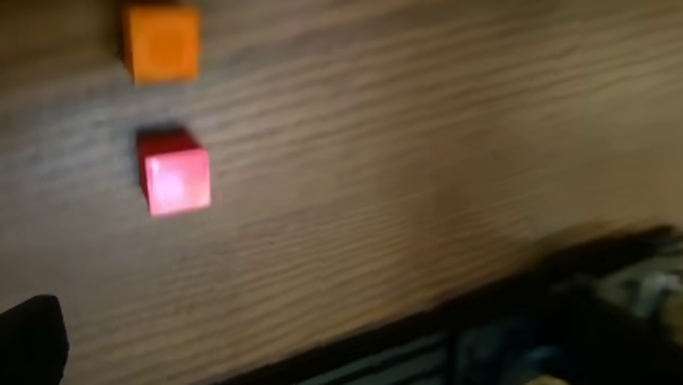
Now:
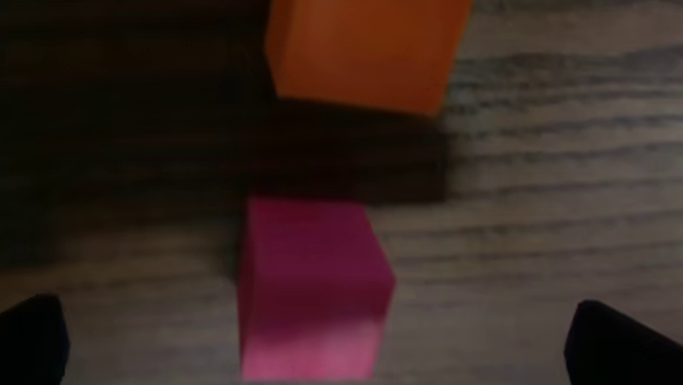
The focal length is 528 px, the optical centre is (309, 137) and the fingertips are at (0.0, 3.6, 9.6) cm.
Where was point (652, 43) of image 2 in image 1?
[304, 29]
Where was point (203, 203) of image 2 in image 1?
[115, 137]
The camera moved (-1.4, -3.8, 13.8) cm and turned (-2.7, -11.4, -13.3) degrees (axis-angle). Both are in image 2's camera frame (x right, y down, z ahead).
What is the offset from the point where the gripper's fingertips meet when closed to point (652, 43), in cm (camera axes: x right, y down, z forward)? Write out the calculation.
Match in image 1: (304, 29)
Lens distortion: small
Corrected for the turn = (304, 29) rotated by (2.7, 11.4, 13.3) degrees = (439, 14)
Disparity in x = 439 - 652 = -213 px
Pixels from centre = 439 - 309 = 130 px
Depth = (focal length × move right - pixels from centre × move ahead) / disparity = (528 × (-1.4) - 130 × 13.8) / (-213) = (-739.2 - 1794) / (-213) = -2533.2 / (-213) = 11.9 cm
Right of the camera = (x - centre x) × depth / focal length = (652 - 309) × 11.9 / 528 = 7.7 cm
Down from the camera = (y - centre y) × depth / focal length = (43 - 137) × 11.9 / 528 = -2.1 cm
Offset = (right, down, depth) - fingertips = (7.7, -2.1, 11.9) - (0.0, 3.6, 9.6) = (7.7, -5.7, 2.3) cm
Would the fingertips close on that exact spot? no
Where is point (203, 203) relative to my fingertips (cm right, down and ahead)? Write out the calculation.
Match in image 1: (115, 137)
Lens distortion: small
Corrected for the turn = (115, 137) rotated by (2.7, 11.4, 13.3) degrees = (234, 82)
Disparity in y = 82 - 203 = -121 px
Pixels from centre = 82 - 137 = -55 px
Depth = (focal length × move down - pixels from centre × move ahead) / disparity = (528 × (-3.8) - (-55) × 13.8) / (-121) = (-2006.4 - (-759)) / (-121) = -1247.4 / (-121) = 10.3 cm
Right of the camera = (x - centre x) × depth / focal length = (203 - 309) × 10.3 / 528 = -2.1 cm
Down from the camera = (y - centre y) × depth / focal length = (203 - 137) × 10.3 / 528 = 1.3 cm
Offset = (right, down, depth) - fingertips = (-2.1, 1.3, 10.3) - (0.0, 3.6, 9.6) = (-2.1, -2.3, 0.7) cm
Would the fingertips close on that exact spot? maybe
